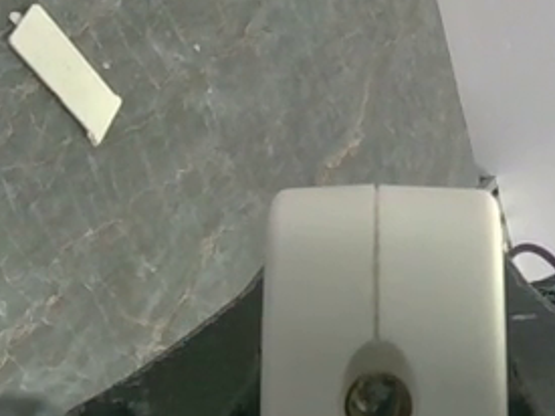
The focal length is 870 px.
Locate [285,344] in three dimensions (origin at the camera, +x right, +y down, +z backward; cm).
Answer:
(0.1, 1.1, -7.2)

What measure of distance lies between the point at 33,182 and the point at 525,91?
0.579 meters

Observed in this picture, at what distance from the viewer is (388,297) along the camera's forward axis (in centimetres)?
6.9

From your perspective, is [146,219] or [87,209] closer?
[87,209]

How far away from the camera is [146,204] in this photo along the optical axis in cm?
42.1

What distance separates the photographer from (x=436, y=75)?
771 millimetres

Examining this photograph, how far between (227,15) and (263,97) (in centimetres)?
5.3

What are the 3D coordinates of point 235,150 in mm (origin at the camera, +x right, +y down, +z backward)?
(-22, -32, -485)

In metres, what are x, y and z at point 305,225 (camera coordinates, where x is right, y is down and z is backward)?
(0.003, 0.001, -0.073)

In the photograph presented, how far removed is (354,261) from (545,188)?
0.824 metres

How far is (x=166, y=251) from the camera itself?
42.9 centimetres

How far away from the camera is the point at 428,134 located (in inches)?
29.00

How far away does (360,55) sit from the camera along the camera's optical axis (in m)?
0.634

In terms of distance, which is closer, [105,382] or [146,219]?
[105,382]

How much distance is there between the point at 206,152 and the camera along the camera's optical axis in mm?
463

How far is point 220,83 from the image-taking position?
48.1cm

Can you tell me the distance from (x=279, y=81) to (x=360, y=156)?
108mm

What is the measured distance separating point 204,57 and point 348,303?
0.413 meters

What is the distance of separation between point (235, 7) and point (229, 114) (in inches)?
2.54

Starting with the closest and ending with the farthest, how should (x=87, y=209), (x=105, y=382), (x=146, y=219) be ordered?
(x=105, y=382) → (x=87, y=209) → (x=146, y=219)

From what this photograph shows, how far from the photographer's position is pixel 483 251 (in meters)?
0.070

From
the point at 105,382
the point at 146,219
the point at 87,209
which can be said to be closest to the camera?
the point at 105,382

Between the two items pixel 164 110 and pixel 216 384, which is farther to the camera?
pixel 164 110
